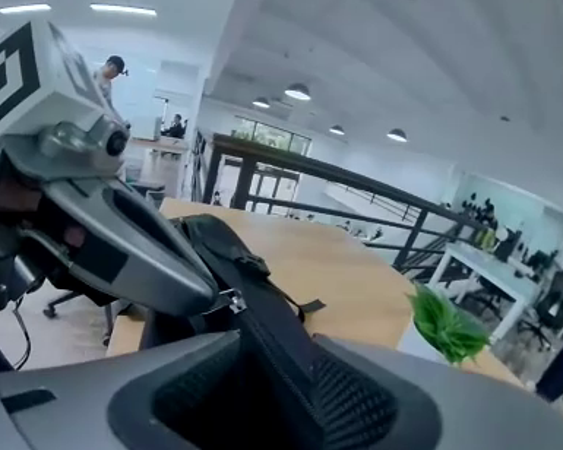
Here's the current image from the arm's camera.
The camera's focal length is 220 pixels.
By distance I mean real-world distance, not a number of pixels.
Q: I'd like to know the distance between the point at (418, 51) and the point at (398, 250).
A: 366 cm.
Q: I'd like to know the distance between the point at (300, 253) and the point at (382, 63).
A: 474 cm.
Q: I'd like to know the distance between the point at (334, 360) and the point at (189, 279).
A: 8 cm.
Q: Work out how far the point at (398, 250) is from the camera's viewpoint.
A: 167 cm.
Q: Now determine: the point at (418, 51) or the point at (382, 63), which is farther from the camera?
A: The point at (382, 63).
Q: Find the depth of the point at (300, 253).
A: 65 cm.
